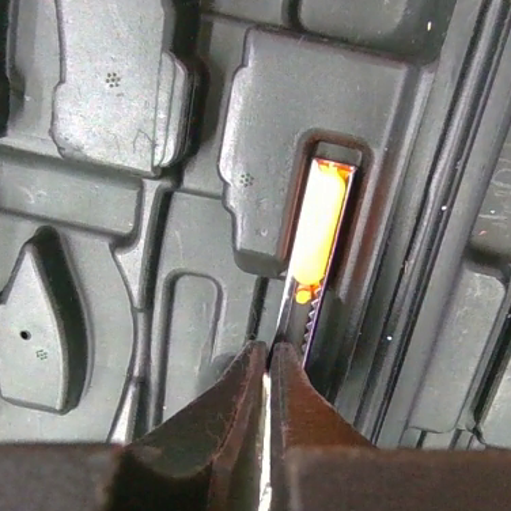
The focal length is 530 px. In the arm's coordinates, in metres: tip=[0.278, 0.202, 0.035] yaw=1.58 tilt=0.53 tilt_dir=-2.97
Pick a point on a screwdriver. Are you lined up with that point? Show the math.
Screwdriver: at (317, 230)
Going straight down, the gripper lands at: (275, 334)
Gap right in the picture ≈ 0.013 m
Gap up in the picture ≈ 0.038 m
Picture right, in the arm's axes = (cos(yaw), sin(yaw)) = (cos(1.58), sin(1.58)) = (-0.009, 1.000)
Picture up, in the arm's axes = (-sin(yaw), cos(yaw)) = (-1.000, -0.009)
Move = gap right × picture right + gap up × picture up = 0.013 × (-0.009, 1.000) + 0.038 × (-1.000, -0.009) = (-0.038, 0.013) m
Goal = tip + move = (0.278, 0.202) + (-0.038, 0.013) = (0.240, 0.215) m
Distance to move = √((-0.038)² + 0.013²) = 0.040 m
Lined up (within 0.02 m)? 0.040 ≥ 0.02, so no
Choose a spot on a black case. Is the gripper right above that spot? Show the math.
Black case: at (106, 116)
Going straight down, the gripper lands at: (275, 334)
Gap right in the picture ≈ -0.037 m
Gap up in the picture ≈ 0.064 m
Picture right, in the arm's axes = (cos(yaw), sin(yaw)) = (cos(1.58), sin(1.58)) = (-0.009, 1.000)
Picture up, in the arm's axes = (-sin(yaw), cos(yaw)) = (-1.000, -0.009)
Move = gap right × picture right + gap up × picture up = -0.037 × (-0.009, 1.000) + 0.064 × (-1.000, -0.009) = (-0.064, -0.038) m
Goal = tip + move = (0.278, 0.202) + (-0.064, -0.038) = (0.214, 0.164) m
Distance to move = √((-0.064)² + (-0.038)²) = 0.074 m
Lined up (within 0.02 m)? 0.074 ≥ 0.02, so no
